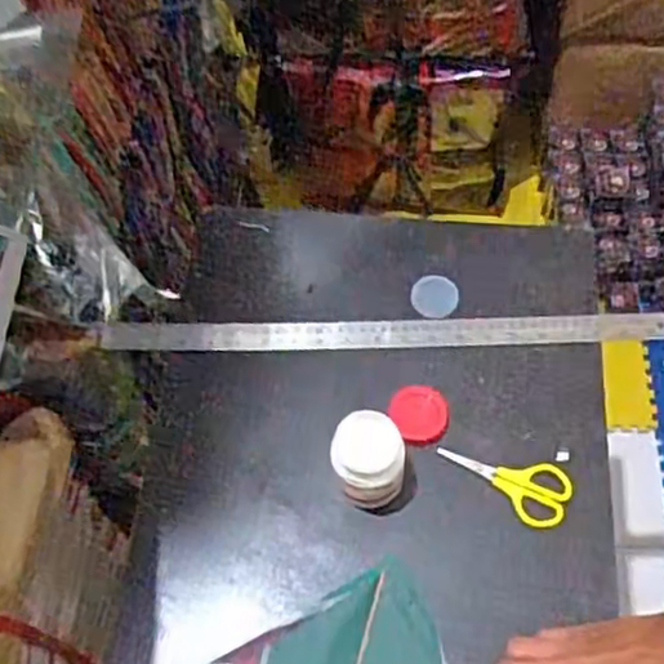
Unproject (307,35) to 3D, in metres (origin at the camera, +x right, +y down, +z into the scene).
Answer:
(-0.038, -0.477, 1.358)

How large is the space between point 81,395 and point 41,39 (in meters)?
0.42

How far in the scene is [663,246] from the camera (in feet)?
4.88

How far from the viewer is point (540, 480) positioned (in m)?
0.70

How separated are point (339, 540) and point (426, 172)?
1.05 meters

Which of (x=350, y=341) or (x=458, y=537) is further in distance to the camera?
(x=350, y=341)

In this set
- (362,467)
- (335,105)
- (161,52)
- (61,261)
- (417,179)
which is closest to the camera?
(362,467)

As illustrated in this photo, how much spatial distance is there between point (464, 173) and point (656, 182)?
1.154 feet

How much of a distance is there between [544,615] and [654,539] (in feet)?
2.78

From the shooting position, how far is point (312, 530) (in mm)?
693

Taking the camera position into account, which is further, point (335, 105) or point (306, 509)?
point (335, 105)

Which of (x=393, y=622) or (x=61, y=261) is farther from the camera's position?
(x=61, y=261)

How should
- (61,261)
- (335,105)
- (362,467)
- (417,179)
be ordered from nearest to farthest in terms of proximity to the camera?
(362,467) → (61,261) → (335,105) → (417,179)

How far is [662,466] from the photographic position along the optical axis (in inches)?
57.20

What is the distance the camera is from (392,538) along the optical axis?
68.3 cm

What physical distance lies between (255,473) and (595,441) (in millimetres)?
293

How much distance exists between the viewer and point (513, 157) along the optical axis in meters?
1.61

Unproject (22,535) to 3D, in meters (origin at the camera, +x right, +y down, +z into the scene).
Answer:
(-0.293, 0.194, 0.817)

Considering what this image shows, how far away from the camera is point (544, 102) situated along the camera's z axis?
152.2 centimetres

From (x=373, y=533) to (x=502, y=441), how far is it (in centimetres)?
13.9

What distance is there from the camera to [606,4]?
136.1 centimetres

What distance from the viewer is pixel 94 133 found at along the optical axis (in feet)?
2.85

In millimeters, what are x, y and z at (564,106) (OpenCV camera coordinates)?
(428, -415, 1530)
